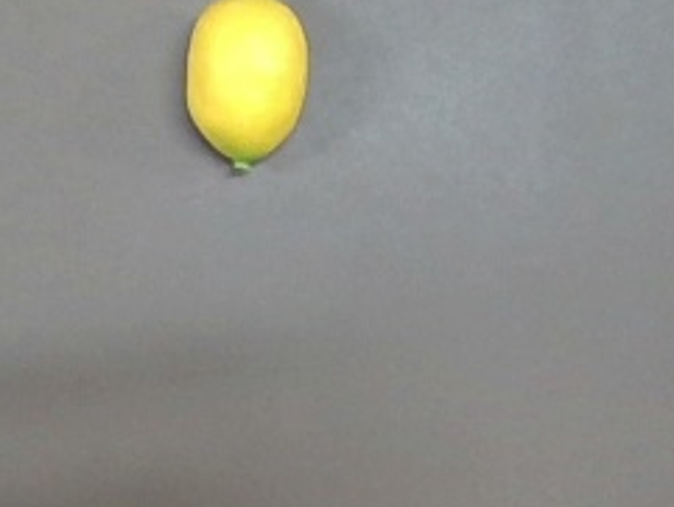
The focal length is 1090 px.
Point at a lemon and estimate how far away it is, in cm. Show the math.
Pixel: (247, 51)
Endpoints: (188, 78), (306, 78)
Apparent size = 306 − 188 = 118 px
Actual size ≈ 6.0 cm
Distance = focal length × actual size / apparent size = 1090 × 6.0 / 118 = 55.4 cm
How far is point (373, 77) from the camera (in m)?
0.601
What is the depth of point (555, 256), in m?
0.610
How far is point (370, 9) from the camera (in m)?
0.597
